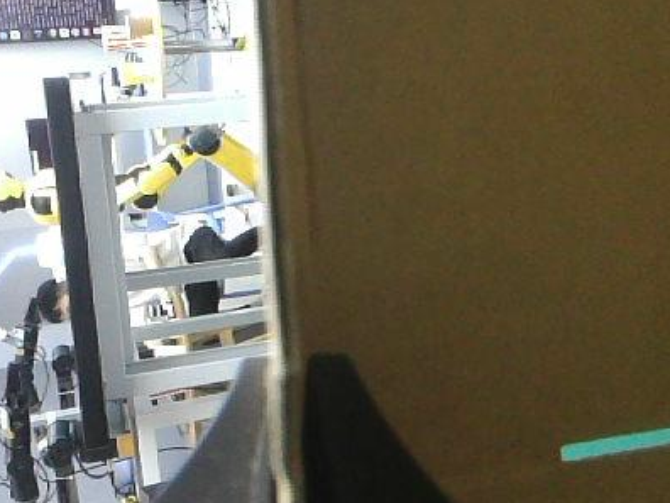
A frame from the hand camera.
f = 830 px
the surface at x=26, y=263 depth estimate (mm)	4663
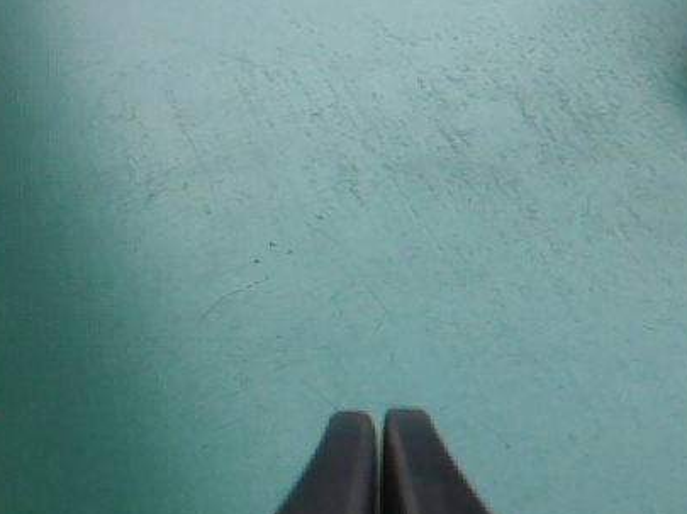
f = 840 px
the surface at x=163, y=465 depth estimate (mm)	310
